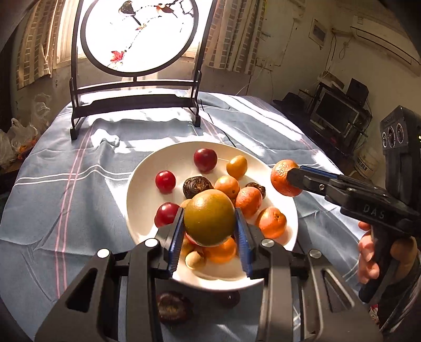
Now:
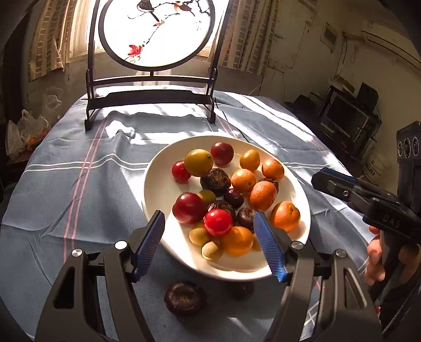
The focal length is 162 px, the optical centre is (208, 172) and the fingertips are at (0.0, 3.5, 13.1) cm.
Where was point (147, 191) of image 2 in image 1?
[130, 202]
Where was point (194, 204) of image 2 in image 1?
[175, 215]
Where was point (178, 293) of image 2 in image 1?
[164, 303]
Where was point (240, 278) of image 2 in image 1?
[224, 288]
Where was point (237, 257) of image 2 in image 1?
[221, 265]
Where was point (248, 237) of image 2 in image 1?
[230, 244]
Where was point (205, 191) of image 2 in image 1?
[187, 201]
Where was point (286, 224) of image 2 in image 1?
[271, 230]
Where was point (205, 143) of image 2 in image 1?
[189, 150]
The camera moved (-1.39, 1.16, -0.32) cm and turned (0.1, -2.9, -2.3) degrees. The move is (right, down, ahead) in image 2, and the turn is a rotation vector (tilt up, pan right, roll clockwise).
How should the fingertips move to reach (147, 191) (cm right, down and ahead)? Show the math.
Same point in image 1: (130, 202)
Lens distortion: small
Without the rotation = (130, 202) rotated by (-0.1, 2.9, 2.3) degrees = (139, 199)
Parallax in x = 139 - 147 = -8 px, too small to triangulate
Estimated depth: about 19.3 cm
Right of the camera: about -7.8 cm
Down from the camera: about 2.3 cm
Offset = (right, down, depth) - fingertips = (-7.8, 2.3, 19.3) - (0.0, 3.5, 13.1) = (-7.8, -1.2, 6.2) cm
Would the fingertips close on that exact spot? no
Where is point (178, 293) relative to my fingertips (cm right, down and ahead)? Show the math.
Same point in image 1: (164, 303)
Lens distortion: too large to triangulate
Estimated depth: about 12.7 cm
Right of the camera: about -3.1 cm
Down from the camera: about 12.1 cm
Offset = (right, down, depth) - fingertips = (-3.1, 12.1, 12.7) - (0.0, 3.5, 13.1) = (-3.1, 8.6, -0.4) cm
Would the fingertips close on that exact spot? no
